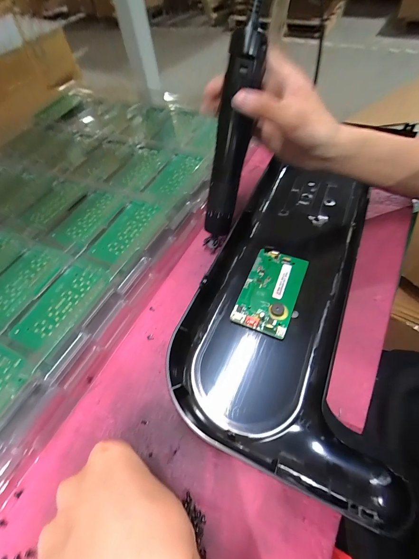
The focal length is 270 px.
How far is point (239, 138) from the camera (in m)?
0.277
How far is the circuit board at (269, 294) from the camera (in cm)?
31.2
